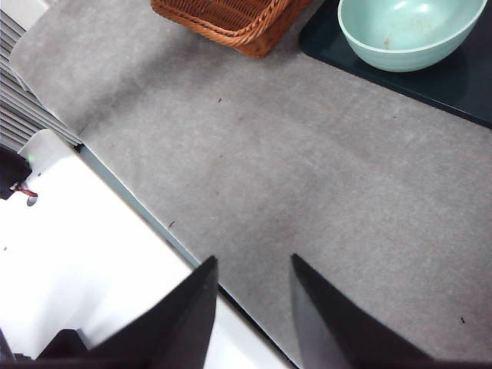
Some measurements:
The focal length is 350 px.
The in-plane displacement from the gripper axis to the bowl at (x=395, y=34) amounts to 147 mm to the right and 85 mm up.
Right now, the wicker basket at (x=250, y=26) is 297 mm from the gripper tips.
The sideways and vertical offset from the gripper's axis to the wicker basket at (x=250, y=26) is 2 mm to the left and 93 mm up.
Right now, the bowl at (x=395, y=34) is 331 mm from the gripper tips.
